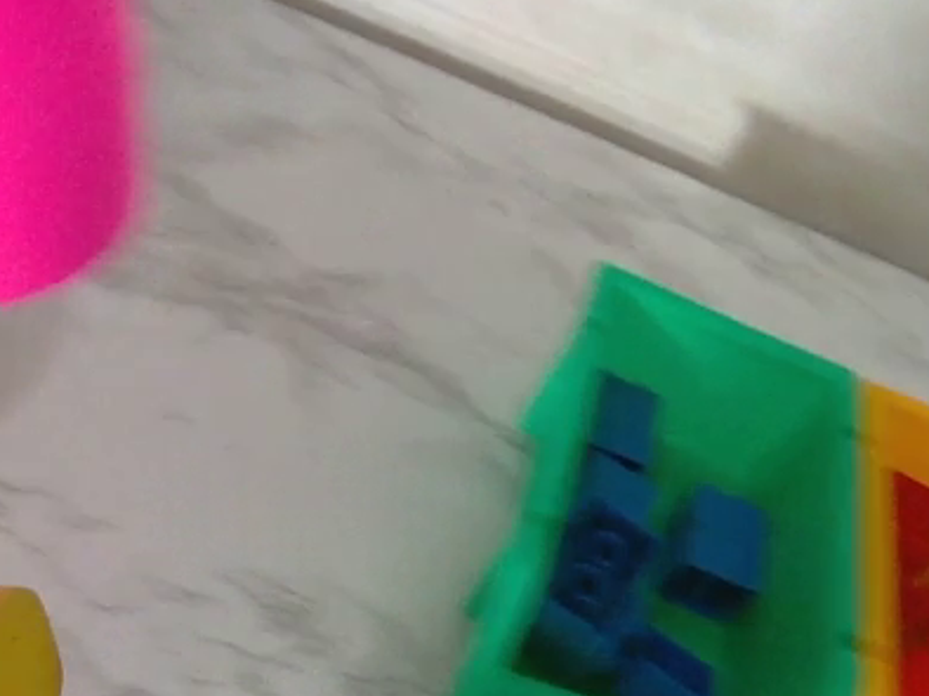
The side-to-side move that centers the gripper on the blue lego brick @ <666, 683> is 2.0 in to the right.
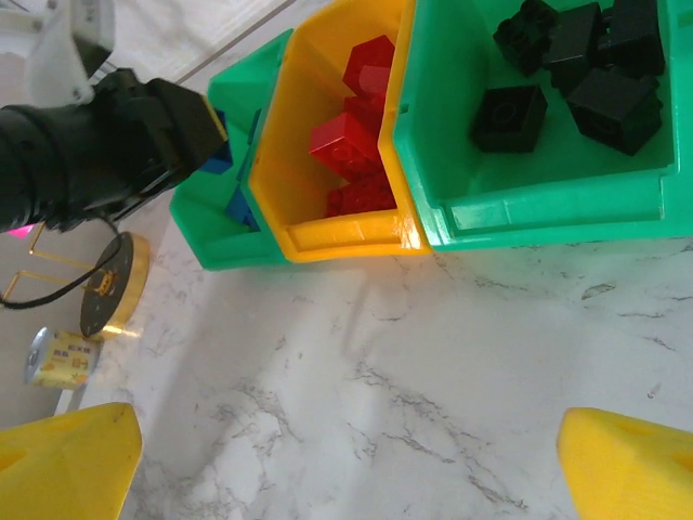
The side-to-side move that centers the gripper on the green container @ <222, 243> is 4.2 in to the left.
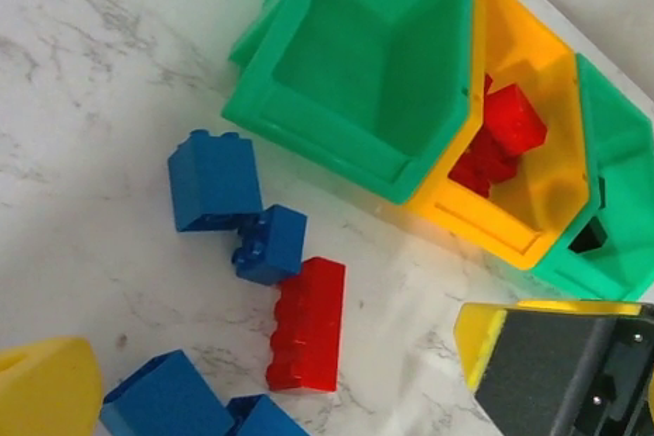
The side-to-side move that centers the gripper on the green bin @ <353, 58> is 0.7 in to the left.
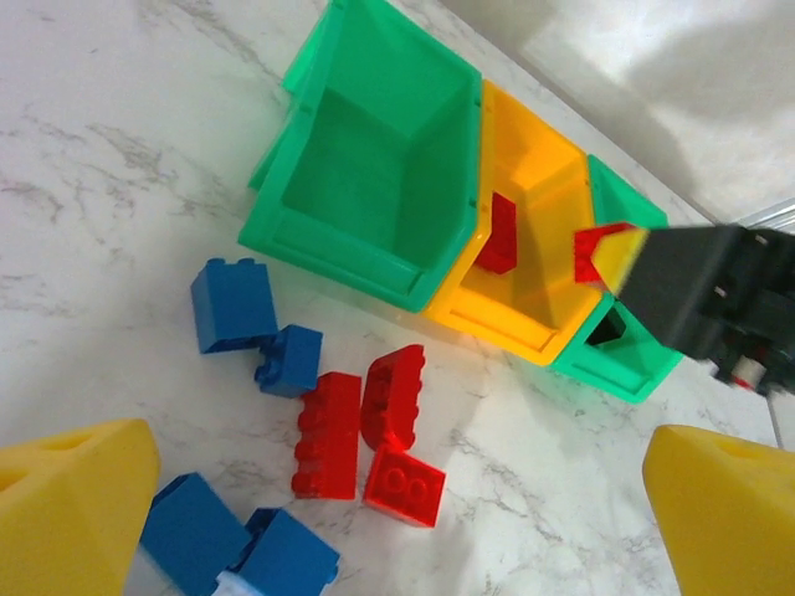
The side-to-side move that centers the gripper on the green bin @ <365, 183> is 1.1 in to the left.
